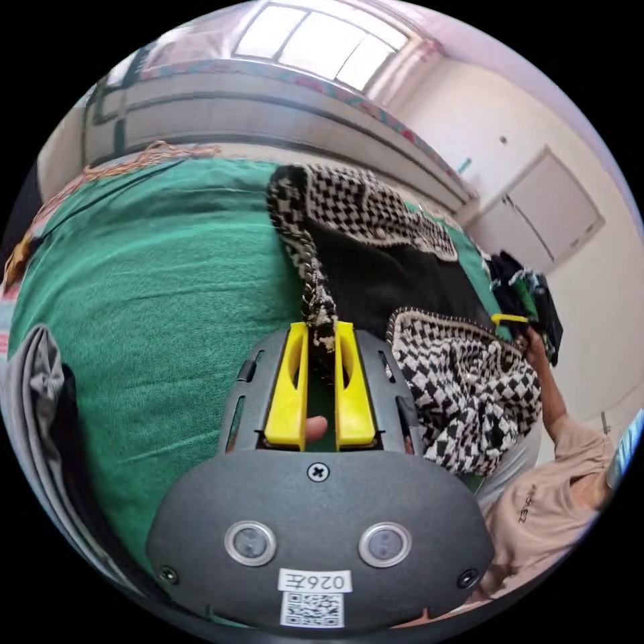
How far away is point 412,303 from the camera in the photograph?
1.009ft

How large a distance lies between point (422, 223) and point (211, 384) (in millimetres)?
618

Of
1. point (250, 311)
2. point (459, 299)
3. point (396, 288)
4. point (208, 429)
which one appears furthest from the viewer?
point (459, 299)

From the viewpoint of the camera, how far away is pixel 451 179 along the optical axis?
143.7 centimetres

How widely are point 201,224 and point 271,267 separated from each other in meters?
0.144

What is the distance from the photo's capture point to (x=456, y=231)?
0.871 metres

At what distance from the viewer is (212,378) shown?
158mm

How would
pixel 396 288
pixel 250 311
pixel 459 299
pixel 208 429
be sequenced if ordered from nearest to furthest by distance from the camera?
pixel 208 429 → pixel 250 311 → pixel 396 288 → pixel 459 299

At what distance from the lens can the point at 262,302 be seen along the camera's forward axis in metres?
0.212

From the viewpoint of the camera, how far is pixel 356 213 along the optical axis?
0.322m

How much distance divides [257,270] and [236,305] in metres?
0.060

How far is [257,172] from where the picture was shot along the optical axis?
30.1 cm

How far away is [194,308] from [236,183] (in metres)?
0.267

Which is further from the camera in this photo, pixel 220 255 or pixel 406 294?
pixel 406 294

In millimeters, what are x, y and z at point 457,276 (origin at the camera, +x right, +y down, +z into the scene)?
(411, -162, 494)

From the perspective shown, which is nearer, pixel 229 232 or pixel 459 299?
pixel 229 232

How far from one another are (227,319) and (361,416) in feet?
0.567

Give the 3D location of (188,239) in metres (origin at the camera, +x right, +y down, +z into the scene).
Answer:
(-0.192, -0.125, 0.207)

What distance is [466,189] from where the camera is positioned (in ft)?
5.364

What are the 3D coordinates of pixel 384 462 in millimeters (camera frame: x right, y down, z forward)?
(19, 42, 49)

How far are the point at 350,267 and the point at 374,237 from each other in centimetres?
13.4

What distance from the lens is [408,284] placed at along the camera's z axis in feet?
1.059

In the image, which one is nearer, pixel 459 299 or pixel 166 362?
pixel 166 362
